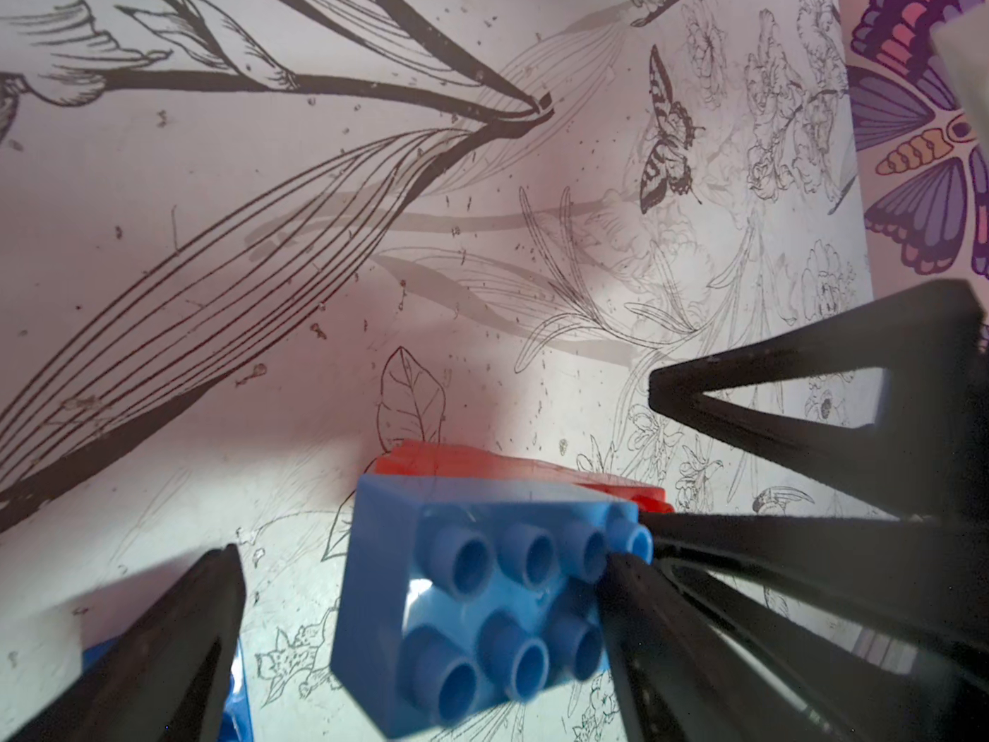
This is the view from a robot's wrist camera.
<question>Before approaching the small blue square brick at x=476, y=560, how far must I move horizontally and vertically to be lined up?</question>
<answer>Needs 0.8 cm to the right and 2.0 cm up to point at the small blue square brick.</answer>
